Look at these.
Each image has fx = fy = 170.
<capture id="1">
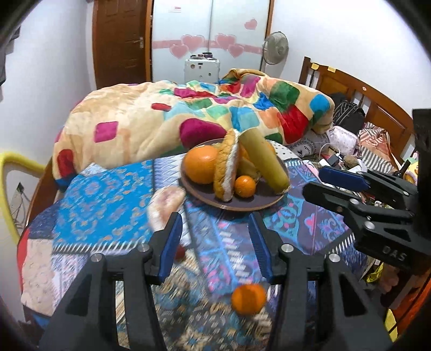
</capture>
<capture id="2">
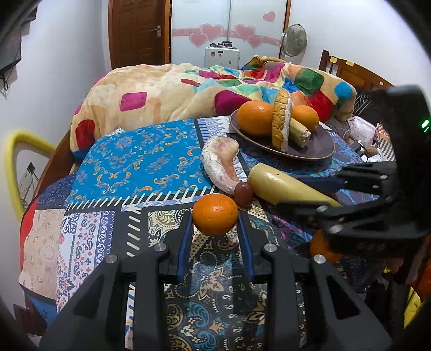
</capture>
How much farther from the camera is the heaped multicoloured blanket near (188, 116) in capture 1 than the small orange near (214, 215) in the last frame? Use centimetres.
38.1 centimeters
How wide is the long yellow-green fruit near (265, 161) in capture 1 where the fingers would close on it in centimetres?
3.8 centimeters
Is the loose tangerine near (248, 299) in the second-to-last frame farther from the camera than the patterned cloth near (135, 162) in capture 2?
no
